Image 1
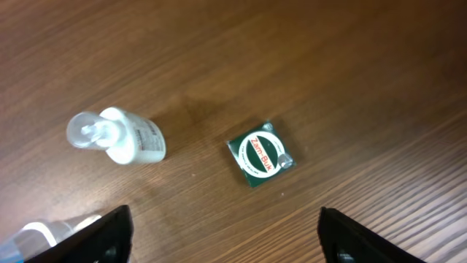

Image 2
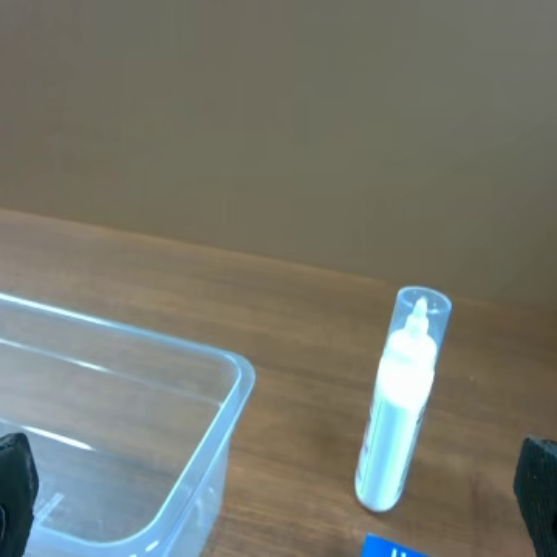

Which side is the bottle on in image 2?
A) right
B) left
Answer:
A
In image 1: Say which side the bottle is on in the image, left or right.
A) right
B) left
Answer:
B
